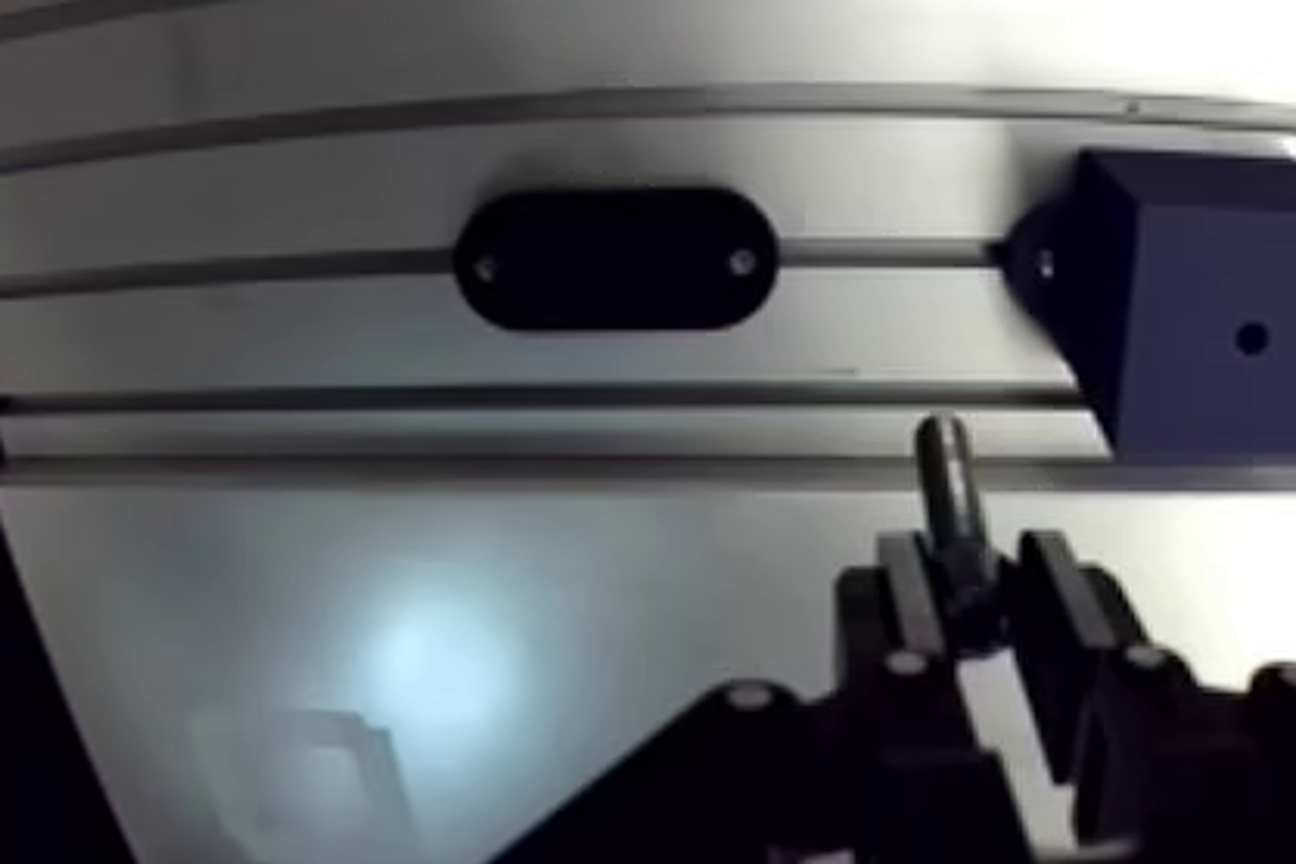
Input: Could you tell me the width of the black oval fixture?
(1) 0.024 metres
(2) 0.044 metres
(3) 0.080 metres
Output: 2
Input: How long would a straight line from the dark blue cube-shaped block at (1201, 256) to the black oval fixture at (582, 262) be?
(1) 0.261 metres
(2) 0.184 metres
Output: 2
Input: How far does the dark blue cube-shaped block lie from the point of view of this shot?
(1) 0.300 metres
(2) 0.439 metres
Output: 1
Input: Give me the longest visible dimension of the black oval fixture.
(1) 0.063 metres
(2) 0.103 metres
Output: 2
